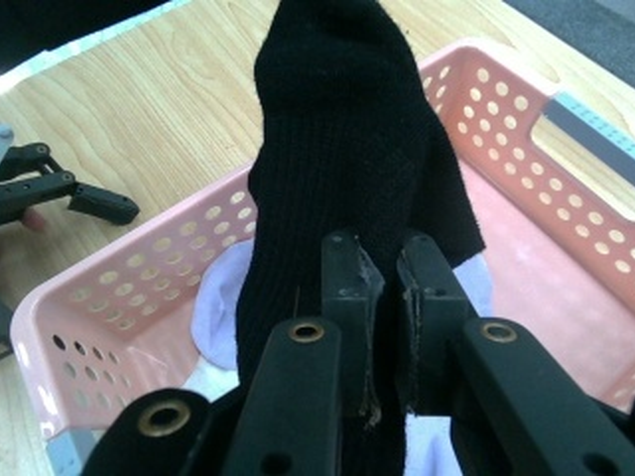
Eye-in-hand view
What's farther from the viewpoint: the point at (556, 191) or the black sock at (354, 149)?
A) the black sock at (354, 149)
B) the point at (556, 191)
B

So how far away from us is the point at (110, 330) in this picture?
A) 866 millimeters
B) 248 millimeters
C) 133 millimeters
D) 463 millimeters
B

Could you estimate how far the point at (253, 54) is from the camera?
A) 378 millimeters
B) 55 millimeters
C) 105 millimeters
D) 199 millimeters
A

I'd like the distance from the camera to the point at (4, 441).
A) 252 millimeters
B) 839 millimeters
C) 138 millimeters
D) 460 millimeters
A

